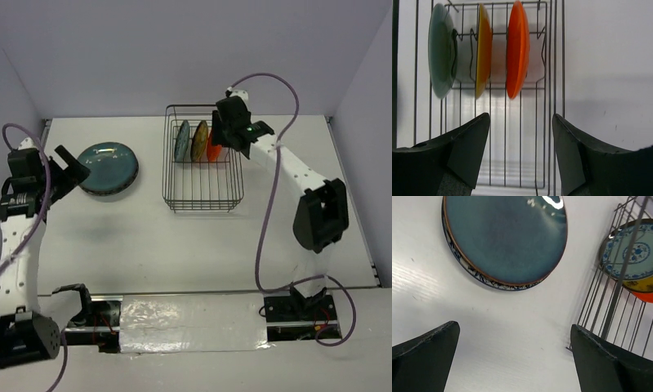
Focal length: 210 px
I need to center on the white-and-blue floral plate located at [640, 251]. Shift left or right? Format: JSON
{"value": "right"}
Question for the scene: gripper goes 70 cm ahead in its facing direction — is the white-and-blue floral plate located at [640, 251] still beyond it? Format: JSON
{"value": false}
